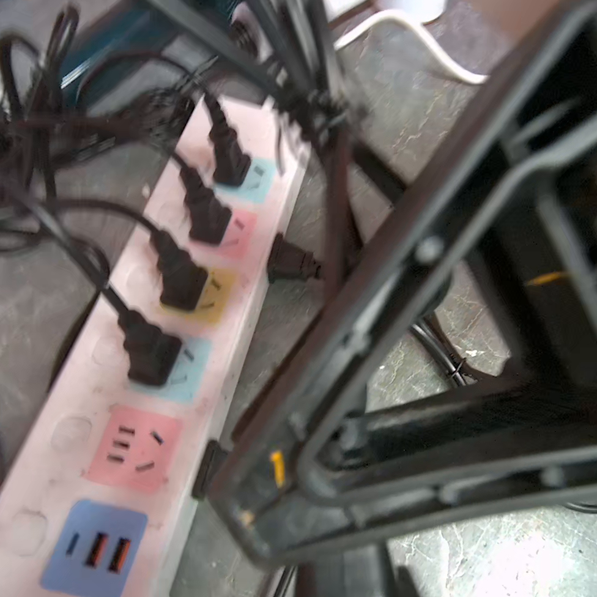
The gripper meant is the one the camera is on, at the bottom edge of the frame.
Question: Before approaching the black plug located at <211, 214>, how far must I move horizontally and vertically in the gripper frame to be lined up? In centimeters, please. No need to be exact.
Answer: In the gripper's own frame, pointing the fingers straight at the black plug located at <211, 214> calls for a shift of 8 cm to the left and 5 cm up.

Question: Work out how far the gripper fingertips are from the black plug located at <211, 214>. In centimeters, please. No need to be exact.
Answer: The black plug located at <211, 214> is 20 cm away.

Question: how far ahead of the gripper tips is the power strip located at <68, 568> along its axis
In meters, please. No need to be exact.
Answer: Still 0.06 m.

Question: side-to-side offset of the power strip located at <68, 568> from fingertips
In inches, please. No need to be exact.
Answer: 5 in to the left to line up with the power strip located at <68, 568>.

